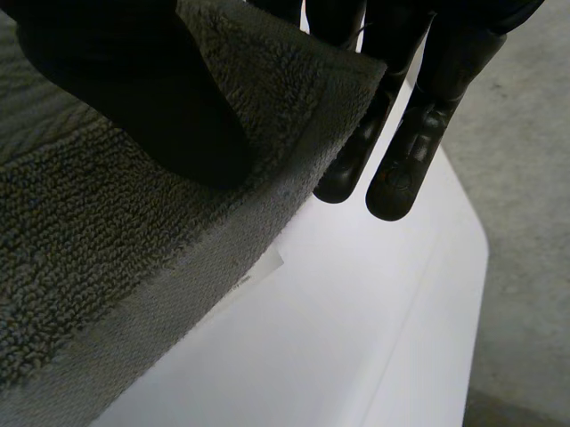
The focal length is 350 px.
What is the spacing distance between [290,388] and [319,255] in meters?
0.09

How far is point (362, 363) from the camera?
0.838ft

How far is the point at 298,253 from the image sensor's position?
0.24m

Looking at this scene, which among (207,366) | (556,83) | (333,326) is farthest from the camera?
(556,83)

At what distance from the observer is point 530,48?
1.563ft

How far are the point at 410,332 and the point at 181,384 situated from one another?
23.2 centimetres

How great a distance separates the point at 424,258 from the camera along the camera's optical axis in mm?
390

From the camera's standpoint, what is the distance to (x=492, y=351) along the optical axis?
2.291ft

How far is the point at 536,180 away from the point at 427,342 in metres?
0.37

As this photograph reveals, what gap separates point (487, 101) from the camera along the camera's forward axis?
52.9 cm

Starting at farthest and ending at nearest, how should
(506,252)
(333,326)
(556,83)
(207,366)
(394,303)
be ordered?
(506,252)
(556,83)
(394,303)
(333,326)
(207,366)

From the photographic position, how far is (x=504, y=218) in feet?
1.92

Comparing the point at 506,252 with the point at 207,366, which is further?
the point at 506,252

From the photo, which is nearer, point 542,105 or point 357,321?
point 357,321

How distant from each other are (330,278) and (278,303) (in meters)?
0.06

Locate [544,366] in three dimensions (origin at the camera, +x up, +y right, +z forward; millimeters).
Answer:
(-292, 493, 653)

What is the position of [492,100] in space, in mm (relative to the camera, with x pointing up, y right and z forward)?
(166, 317, 525)

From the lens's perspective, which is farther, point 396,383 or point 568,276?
point 568,276

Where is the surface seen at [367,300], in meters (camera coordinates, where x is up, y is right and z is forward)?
(-0.073, 0.069, 0.284)

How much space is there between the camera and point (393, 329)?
299 millimetres

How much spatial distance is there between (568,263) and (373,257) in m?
0.46

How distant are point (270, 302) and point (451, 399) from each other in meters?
0.26

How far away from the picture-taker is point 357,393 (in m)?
0.24
